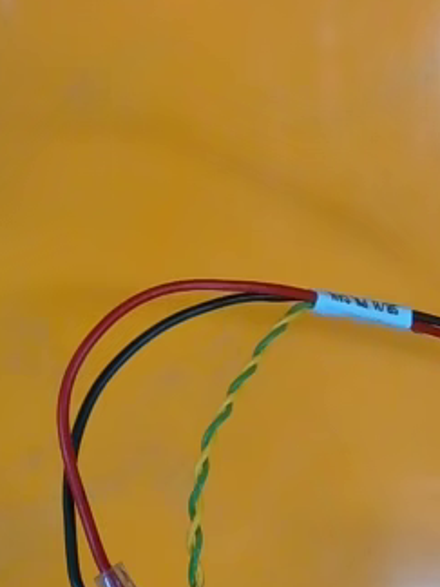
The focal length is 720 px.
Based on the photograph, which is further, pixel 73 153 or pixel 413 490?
pixel 413 490

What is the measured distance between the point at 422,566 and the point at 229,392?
0.07m

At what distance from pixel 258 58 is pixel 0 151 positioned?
0.06 meters

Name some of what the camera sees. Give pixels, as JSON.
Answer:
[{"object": "cables", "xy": [205, 453]}]

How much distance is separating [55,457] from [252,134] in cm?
9.2

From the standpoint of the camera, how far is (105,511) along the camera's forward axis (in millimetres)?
180

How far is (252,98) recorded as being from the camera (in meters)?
0.16

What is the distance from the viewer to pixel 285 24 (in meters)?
0.16

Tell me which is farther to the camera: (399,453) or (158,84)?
(399,453)

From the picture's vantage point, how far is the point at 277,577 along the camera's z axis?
0.19 metres

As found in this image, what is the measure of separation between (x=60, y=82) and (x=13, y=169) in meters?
0.02

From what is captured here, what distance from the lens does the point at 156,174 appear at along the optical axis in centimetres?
16.5

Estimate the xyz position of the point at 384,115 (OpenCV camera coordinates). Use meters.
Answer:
(0.037, -0.040, 0.167)

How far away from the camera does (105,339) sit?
0.562ft

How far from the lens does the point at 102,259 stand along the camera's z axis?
0.17 m

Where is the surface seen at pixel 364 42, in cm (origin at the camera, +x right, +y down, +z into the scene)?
(3.2, -5.5, 16.3)

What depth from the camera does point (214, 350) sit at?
174mm

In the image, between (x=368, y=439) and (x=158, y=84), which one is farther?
(x=368, y=439)
